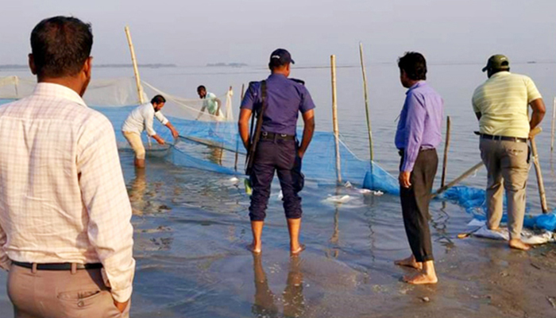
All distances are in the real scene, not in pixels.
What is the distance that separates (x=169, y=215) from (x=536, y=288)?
4.16 m

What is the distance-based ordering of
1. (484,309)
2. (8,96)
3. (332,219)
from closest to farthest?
(484,309), (332,219), (8,96)

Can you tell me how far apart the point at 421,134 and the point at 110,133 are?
2934 millimetres

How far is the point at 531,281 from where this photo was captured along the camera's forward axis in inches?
182

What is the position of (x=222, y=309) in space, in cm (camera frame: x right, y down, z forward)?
(-40, 107, 402)

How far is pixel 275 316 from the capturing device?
390 centimetres

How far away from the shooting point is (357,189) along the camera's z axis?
8.30m

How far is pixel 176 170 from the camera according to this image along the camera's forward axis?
33.7 ft

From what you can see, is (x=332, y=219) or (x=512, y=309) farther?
(x=332, y=219)

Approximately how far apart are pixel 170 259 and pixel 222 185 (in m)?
3.76

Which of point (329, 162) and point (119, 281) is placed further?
point (329, 162)

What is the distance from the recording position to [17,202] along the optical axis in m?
1.92

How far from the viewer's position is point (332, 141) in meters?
8.62

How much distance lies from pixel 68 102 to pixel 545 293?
3.87m

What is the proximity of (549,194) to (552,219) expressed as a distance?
3.76 m

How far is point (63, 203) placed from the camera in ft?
6.21

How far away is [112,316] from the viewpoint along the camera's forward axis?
6.61 ft

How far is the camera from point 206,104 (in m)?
12.6

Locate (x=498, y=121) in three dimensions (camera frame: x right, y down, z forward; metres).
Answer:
(2.08, -0.36, 5.35)

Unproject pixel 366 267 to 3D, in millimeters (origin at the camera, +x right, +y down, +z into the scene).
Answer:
(781, 957, 5000)

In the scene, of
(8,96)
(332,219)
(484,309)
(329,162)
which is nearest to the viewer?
(484,309)

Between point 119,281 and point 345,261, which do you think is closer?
point 119,281

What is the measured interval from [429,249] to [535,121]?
1840 mm
